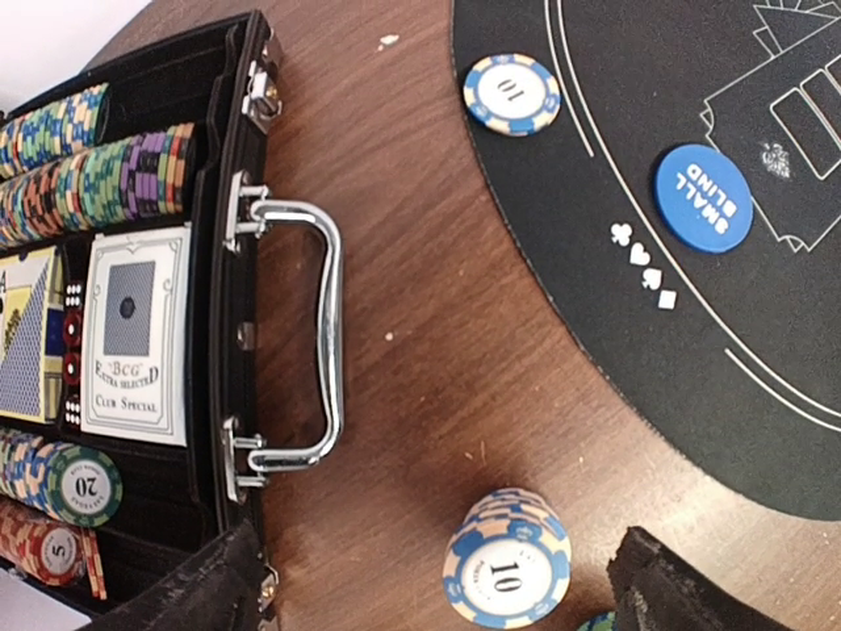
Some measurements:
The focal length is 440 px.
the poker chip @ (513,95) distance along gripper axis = 128 millimetres
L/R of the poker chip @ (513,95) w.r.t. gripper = Right
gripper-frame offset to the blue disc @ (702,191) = 112 millimetres right; 75 millimetres up; 106 millimetres forward
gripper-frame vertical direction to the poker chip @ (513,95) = Up
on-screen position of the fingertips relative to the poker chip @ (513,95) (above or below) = Below
